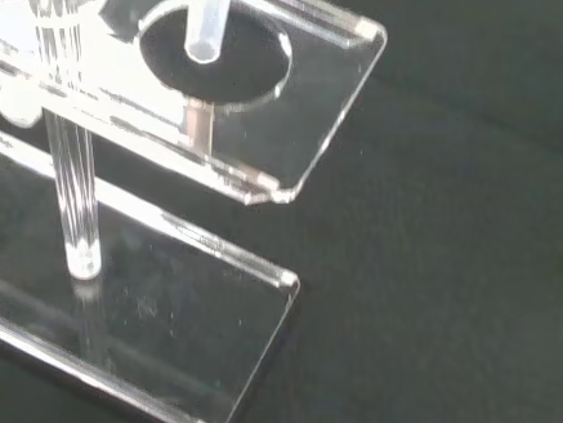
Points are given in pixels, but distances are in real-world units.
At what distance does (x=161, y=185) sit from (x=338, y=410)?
151 mm

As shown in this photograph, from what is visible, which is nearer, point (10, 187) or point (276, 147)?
point (276, 147)

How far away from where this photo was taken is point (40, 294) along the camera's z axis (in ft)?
1.231

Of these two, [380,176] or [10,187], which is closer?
[10,187]

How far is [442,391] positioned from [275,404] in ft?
0.273

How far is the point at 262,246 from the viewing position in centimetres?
41.1

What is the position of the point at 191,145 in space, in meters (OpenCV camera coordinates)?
(-0.025, -0.018, 0.217)

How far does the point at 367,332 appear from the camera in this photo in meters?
0.394

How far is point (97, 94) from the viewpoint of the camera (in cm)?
22.3

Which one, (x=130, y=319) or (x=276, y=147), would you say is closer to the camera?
(x=276, y=147)

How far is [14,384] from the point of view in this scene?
35.0cm

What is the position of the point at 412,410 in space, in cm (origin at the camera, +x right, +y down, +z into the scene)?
(6.3, 9.5, 37.5)

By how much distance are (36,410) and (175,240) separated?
108 millimetres

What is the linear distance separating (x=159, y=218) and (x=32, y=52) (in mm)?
190

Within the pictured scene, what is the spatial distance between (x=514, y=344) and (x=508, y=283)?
3.6 cm

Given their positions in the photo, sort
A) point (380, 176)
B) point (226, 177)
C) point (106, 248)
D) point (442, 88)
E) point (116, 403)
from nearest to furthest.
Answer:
point (226, 177) < point (116, 403) < point (106, 248) < point (380, 176) < point (442, 88)

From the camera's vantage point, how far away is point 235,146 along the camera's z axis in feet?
0.710

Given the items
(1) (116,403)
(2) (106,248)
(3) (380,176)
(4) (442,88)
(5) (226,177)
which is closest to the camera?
(5) (226,177)

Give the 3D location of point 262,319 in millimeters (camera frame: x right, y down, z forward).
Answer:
(-10, 53, 388)

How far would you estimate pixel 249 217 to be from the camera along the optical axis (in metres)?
0.420

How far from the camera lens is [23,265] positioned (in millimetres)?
382

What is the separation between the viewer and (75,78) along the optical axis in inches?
8.83

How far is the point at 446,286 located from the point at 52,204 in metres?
0.210
